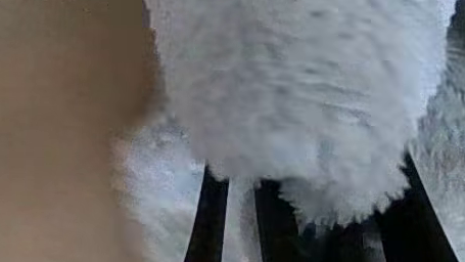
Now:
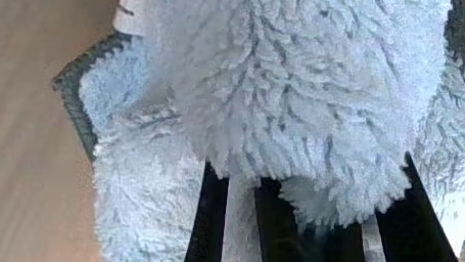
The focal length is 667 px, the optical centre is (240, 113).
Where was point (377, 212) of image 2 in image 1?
on the gripper
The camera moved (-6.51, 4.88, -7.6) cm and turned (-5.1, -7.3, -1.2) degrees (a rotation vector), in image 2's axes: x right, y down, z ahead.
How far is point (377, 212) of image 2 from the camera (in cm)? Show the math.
Match in image 1: it moves with the camera, so can't triangulate
Estimated depth ≈ 9.9 cm
